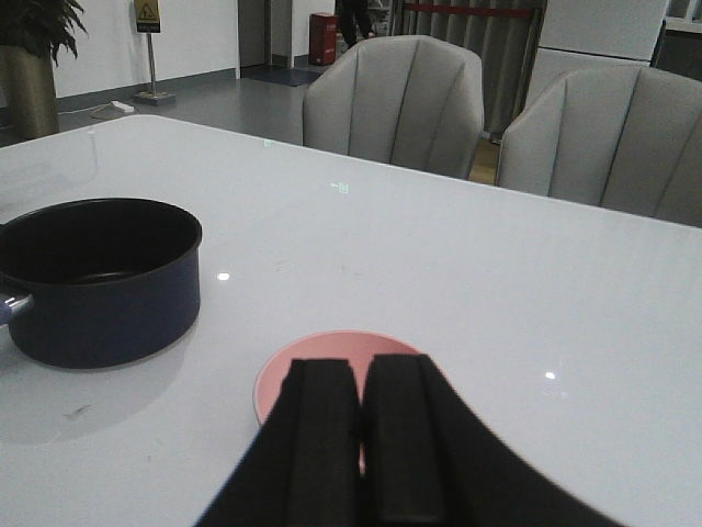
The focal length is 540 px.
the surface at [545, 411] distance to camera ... 17.5 inches
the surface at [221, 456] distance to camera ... 14.9 inches
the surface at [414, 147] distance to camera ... 56.4 inches
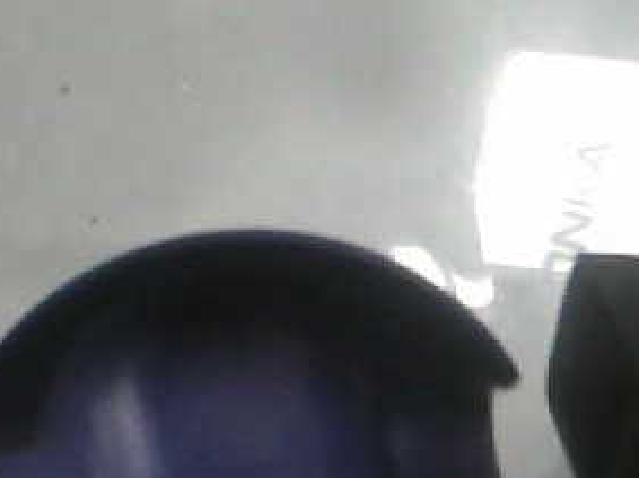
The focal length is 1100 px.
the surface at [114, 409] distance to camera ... 4.7 inches
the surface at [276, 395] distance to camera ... 4.9 inches
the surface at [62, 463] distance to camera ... 4.7 inches
